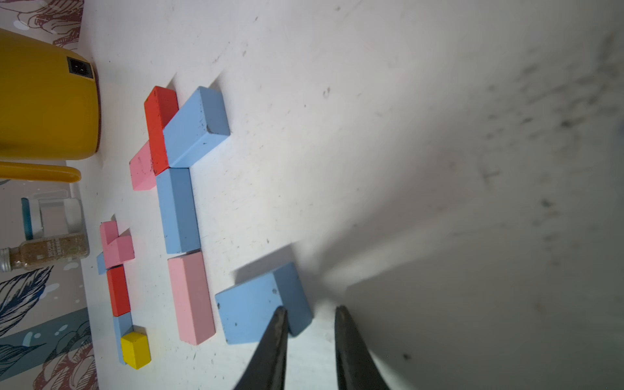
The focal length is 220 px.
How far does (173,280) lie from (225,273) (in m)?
0.052

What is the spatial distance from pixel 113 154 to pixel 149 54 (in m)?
0.176

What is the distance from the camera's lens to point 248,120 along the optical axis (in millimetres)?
127

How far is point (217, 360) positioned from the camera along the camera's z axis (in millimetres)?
169

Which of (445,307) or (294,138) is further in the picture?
(294,138)

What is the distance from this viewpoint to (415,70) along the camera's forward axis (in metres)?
0.074

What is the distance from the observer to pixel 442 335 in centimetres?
7.4

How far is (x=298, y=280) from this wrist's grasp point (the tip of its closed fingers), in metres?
0.019

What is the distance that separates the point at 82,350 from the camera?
1.894ft

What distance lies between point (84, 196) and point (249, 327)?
57.7 cm

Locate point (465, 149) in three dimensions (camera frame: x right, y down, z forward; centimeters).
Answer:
(4.8, -1.2, 6.7)

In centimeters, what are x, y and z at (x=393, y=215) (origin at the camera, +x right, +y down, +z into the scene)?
(3.1, 0.8, 8.2)

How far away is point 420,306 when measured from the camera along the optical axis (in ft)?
0.257

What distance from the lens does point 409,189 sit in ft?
0.255

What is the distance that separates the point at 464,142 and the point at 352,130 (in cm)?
3.8

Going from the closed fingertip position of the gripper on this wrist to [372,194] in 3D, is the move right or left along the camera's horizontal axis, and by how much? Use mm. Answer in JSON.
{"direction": "right", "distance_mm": 24}

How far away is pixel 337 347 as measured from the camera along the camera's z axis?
8.9 centimetres

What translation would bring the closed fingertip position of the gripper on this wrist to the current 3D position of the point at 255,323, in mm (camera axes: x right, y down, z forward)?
(-29, 12, 18)

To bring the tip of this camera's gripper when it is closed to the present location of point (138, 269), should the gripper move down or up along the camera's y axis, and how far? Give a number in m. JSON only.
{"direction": "down", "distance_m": 0.039}

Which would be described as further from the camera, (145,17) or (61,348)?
(61,348)

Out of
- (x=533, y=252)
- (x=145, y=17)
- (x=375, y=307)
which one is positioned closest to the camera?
(x=533, y=252)

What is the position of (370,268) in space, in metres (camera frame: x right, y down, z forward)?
(0.024, 0.029, 0.089)

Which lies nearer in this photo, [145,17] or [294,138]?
[294,138]

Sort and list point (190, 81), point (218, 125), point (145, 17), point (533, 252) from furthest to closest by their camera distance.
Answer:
point (145, 17), point (190, 81), point (218, 125), point (533, 252)

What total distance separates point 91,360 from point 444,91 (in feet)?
3.034

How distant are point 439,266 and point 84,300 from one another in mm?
893

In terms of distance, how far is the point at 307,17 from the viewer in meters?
0.098
